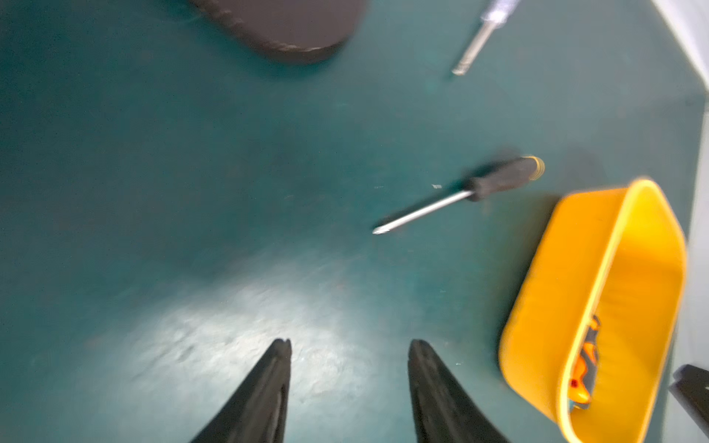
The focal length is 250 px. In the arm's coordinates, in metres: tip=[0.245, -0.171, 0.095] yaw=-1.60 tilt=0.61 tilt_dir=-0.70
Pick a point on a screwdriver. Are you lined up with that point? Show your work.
Screwdriver: pixel (523, 170)
Going straight down, the gripper lands at: (301, 292)
Offset right in the picture: about 0.219 m
Offset up in the picture: about 0.093 m
Picture right, in the arm's axes = (cos(yaw), sin(yaw)) = (cos(-1.60), sin(-1.60)) = (-0.029, -1.000)
Picture up, in the arm's axes = (-sin(yaw), cos(yaw)) = (1.000, -0.029)
Move = offset right * picture right + offset up * picture up = 0.219 * (-0.029, -1.000) + 0.093 * (1.000, -0.029) = (0.087, -0.222) m
New position = tip + move = (0.245, -0.171) + (0.087, -0.222) = (0.332, -0.393) m
Distance to move = sqrt(0.087^2 + (-0.222)^2) = 0.238 m
Lined up (within 0.02 m)? 0.238 >= 0.02, so no
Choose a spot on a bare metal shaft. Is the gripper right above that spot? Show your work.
Bare metal shaft: pixel (461, 194)
Going straight down, the gripper lands at: (301, 292)
Offset right in the picture: about 0.144 m
Offset up in the picture: about 0.068 m
Picture right, in the arm's axes = (cos(yaw), sin(yaw)) = (cos(-1.60), sin(-1.60)) = (-0.029, -1.000)
Picture up, in the arm's axes = (-sin(yaw), cos(yaw)) = (1.000, -0.029)
Move = offset right * picture right + offset up * picture up = 0.144 * (-0.029, -1.000) + 0.068 * (1.000, -0.029) = (0.064, -0.146) m
New position = tip + move = (0.245, -0.171) + (0.064, -0.146) = (0.309, -0.317) m
Distance to move = sqrt(0.064^2 + (-0.146)^2) = 0.159 m
Lined up (within 0.02 m)? 0.159 >= 0.02, so no
